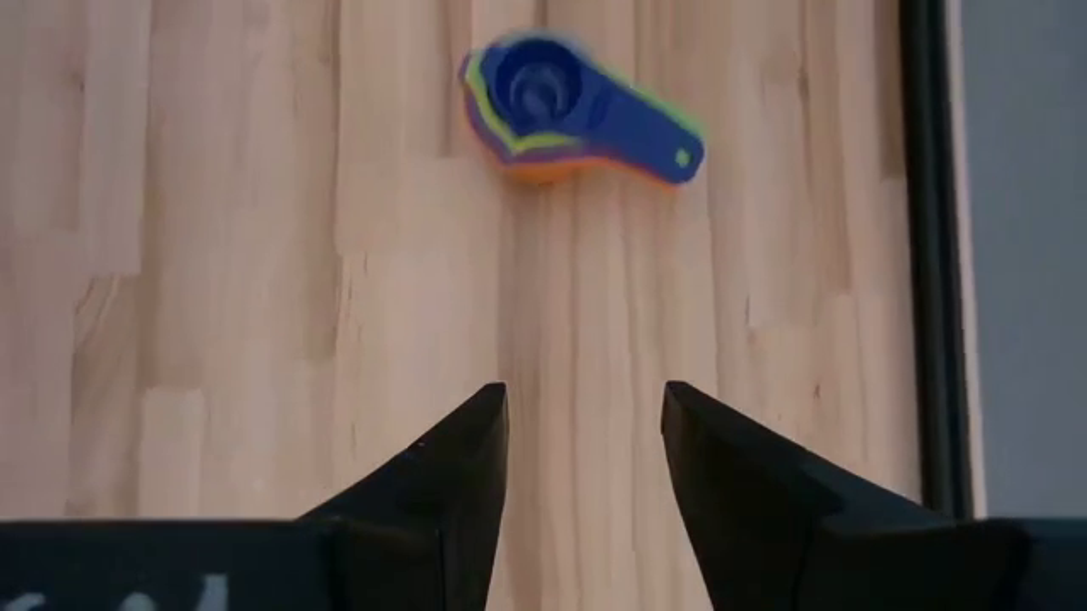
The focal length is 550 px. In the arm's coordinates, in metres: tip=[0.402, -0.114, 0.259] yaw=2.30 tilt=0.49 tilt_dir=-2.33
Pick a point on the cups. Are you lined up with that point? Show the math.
Cups: pixel (561, 107)
Where the gripper would land: (570, 389)
Gap right in the image ≈ -0.007 m
Gap up in the image ≈ 0.159 m
Image right, in the arm's axes = (cos(yaw), sin(yaw)) = (cos(2.30), sin(2.30)) = (-0.666, 0.746)
Image up, in the arm's axes = (-sin(yaw), cos(yaw)) = (-0.746, -0.666)
Move = gap right × image right + gap up × image up = -0.007 × (-0.666, 0.746) + 0.159 × (-0.746, -0.666) = (-0.114, -0.111) m
New position = tip + move = (0.402, -0.114) + (-0.114, -0.111) = (0.288, -0.225) m
Distance to move = √((-0.114)² + (-0.111)²) = 0.159 m
Lined up (within 0.02 m)? 0.159 ≥ 0.02, so no
